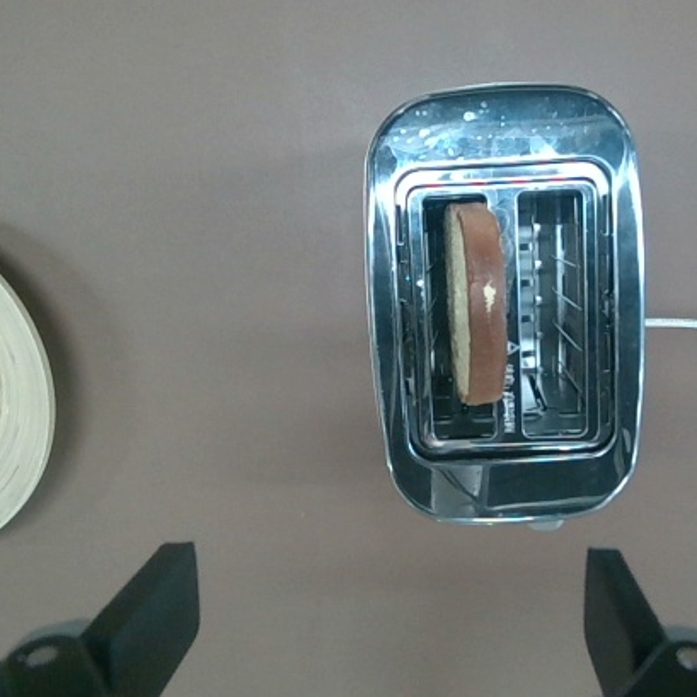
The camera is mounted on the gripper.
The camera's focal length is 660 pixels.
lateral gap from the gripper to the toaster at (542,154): 3 in right.
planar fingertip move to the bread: 1 in right / 3 in up.
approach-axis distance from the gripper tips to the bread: 6 in.
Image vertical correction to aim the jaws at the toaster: Up.
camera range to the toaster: 14 in.
